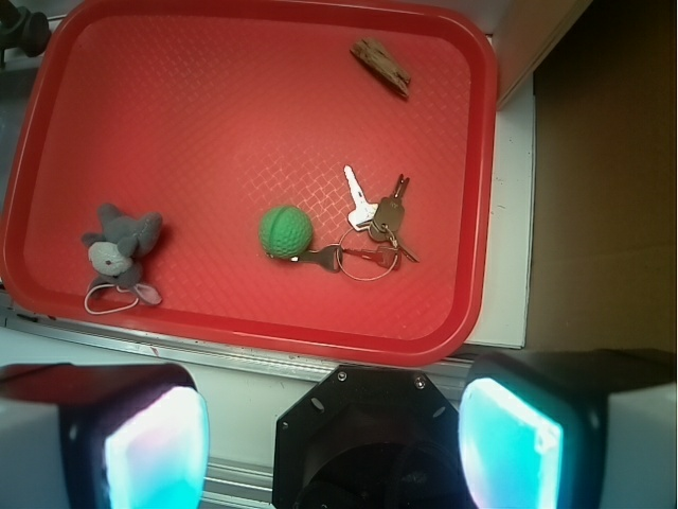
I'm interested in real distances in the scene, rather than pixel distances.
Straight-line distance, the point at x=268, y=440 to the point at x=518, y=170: 32.3cm.
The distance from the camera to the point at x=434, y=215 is 30.1cm.
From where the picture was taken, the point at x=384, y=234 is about 29.7cm away.
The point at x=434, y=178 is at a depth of 30.4cm.
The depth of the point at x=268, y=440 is 29.3cm.
